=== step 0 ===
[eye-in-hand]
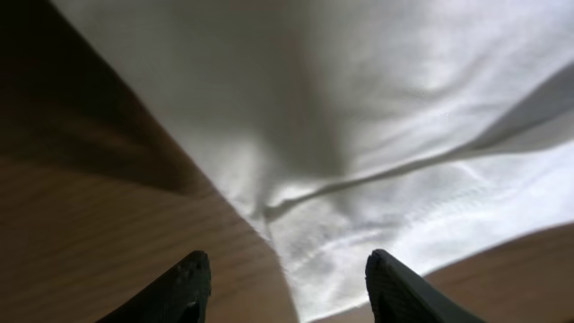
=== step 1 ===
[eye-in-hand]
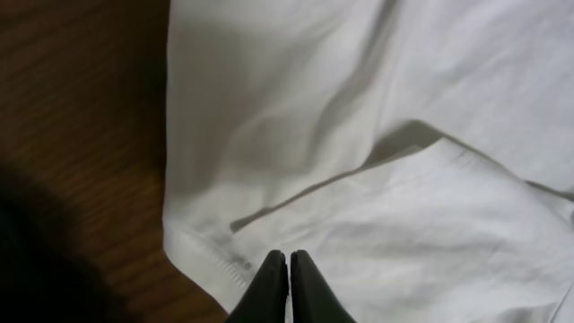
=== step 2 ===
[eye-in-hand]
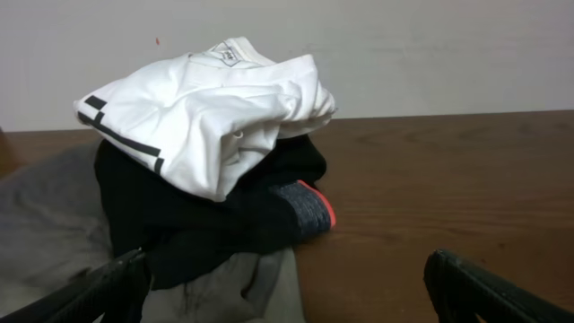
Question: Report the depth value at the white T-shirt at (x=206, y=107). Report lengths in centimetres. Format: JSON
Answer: {"answer_cm": 22.1}

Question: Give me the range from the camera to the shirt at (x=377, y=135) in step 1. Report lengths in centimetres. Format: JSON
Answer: {"answer_cm": 17.5}

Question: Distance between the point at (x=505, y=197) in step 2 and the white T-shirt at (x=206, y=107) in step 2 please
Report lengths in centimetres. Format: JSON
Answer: {"answer_cm": 40.6}

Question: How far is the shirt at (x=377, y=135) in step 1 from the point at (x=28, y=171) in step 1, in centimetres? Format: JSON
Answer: {"answer_cm": 20.8}

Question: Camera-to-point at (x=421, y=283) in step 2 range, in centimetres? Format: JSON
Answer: {"answer_cm": 28.4}

